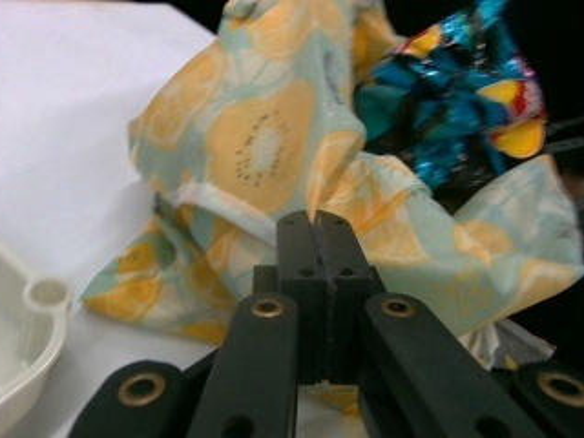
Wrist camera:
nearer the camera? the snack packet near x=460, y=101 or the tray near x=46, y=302 The tray
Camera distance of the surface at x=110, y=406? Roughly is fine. 2 inches
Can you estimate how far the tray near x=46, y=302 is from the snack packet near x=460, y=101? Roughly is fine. 8 inches
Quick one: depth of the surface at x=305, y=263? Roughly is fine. 3 inches
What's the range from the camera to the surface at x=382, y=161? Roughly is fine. 6 inches
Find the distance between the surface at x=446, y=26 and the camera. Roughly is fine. 9 inches
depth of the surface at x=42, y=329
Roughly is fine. 6 inches
